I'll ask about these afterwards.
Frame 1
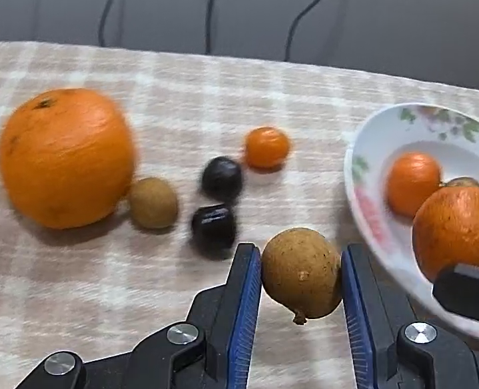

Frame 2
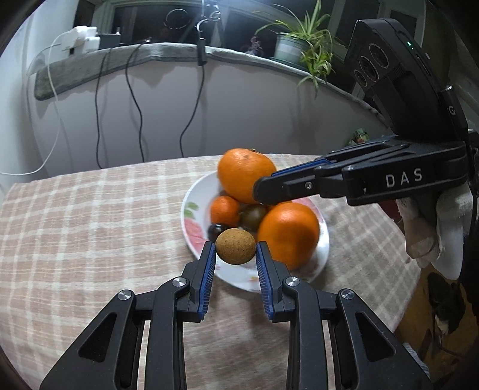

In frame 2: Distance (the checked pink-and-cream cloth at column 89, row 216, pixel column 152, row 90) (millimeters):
309
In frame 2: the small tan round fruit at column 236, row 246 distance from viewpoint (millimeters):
113
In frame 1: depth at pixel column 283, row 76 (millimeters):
310
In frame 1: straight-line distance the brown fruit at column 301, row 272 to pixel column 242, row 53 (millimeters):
450
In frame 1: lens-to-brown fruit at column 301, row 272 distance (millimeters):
117
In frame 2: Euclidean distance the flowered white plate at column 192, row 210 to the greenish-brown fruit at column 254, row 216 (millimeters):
70
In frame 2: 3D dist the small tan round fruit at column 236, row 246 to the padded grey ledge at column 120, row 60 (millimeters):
419
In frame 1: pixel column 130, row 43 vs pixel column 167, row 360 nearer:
pixel column 167, row 360
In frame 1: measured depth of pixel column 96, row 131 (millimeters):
177
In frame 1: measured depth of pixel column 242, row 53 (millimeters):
516
